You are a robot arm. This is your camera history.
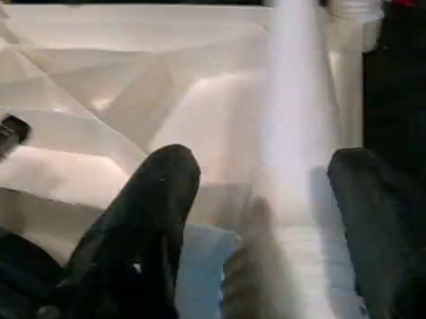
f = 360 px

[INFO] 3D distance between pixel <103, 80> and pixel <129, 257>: 29 cm
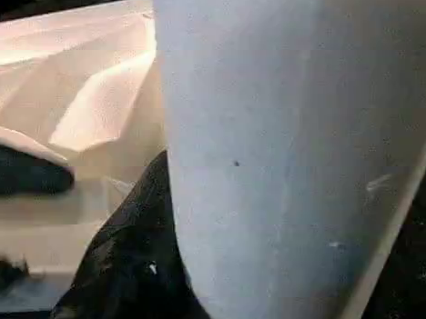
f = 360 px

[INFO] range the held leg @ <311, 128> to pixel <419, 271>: 4 cm
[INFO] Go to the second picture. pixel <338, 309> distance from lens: 7 cm
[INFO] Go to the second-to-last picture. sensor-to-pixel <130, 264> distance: 7 cm
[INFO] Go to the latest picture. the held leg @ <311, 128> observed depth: 5 cm
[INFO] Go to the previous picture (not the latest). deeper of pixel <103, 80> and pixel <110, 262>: Pixel <103, 80>
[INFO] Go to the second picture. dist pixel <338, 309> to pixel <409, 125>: 4 cm
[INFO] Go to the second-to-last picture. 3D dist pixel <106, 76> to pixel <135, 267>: 29 cm
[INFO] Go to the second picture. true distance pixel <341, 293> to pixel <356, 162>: 3 cm
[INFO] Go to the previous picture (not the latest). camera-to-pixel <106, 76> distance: 33 cm
